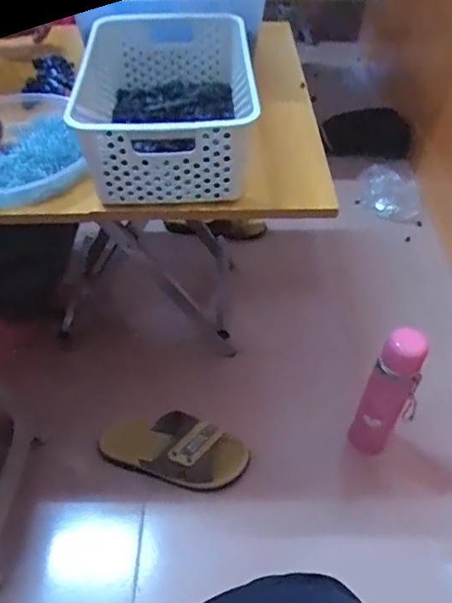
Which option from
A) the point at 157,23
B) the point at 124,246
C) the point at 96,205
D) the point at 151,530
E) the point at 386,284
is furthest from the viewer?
the point at 386,284

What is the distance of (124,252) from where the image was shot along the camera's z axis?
1.057 metres

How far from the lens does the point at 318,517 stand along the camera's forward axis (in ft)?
2.958

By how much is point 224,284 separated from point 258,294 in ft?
0.348

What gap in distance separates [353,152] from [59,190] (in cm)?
98.2

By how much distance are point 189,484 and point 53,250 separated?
0.452m

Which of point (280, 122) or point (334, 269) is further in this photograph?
point (334, 269)

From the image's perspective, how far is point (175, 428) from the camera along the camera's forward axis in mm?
929

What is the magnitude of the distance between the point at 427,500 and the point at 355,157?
887mm

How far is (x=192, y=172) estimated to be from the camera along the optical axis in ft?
1.837

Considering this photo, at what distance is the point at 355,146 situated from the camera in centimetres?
140.5

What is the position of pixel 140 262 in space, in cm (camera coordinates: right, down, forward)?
(-17.8, -8.0, 108.6)

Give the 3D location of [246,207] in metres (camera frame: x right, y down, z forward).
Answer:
(0.025, -0.116, 0.645)

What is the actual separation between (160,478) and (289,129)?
0.610 metres

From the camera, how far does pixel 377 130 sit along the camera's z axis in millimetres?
1387

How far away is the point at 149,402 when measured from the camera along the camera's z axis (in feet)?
3.883

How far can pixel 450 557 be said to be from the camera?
0.894 m

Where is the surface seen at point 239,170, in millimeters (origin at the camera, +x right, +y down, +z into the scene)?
(15, -146, 587)

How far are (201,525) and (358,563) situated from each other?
0.902ft

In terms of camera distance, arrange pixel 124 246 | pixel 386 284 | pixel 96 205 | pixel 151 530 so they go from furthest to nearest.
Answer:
1. pixel 386 284
2. pixel 124 246
3. pixel 151 530
4. pixel 96 205

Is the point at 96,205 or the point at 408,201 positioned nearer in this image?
the point at 96,205

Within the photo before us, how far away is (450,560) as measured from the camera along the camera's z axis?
0.894 metres
